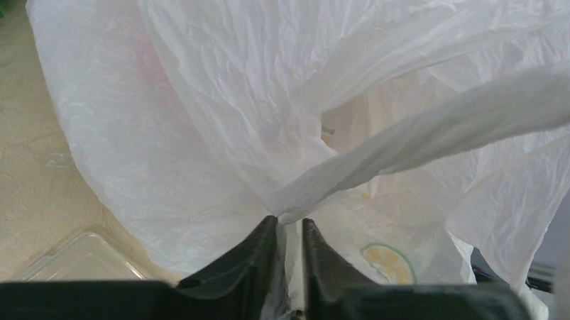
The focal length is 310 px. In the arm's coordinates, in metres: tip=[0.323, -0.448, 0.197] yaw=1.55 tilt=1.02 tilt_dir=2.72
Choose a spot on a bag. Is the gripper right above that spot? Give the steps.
Bag: pixel (204, 103)
Where the gripper would land: (246, 215)
Error right in the image ≈ -0.029 m
Error up in the image ≈ 0.065 m
Image right, in the arm's axes = (cos(yaw), sin(yaw)) = (cos(1.55), sin(1.55)) = (0.021, 1.000)
Image up, in the arm's axes = (-sin(yaw), cos(yaw)) = (-1.000, 0.021)
Move = error right × image right + error up × image up = -0.029 × (0.021, 1.000) + 0.065 × (-1.000, 0.021) = (-0.066, -0.028) m
Goal = tip + move = (0.323, -0.448) + (-0.066, -0.028) = (0.257, -0.476) m
Distance to move = √((-0.066)² + (-0.028)²) = 0.072 m
Lined up (within 0.02 m)? 0.072 ≥ 0.02, so no
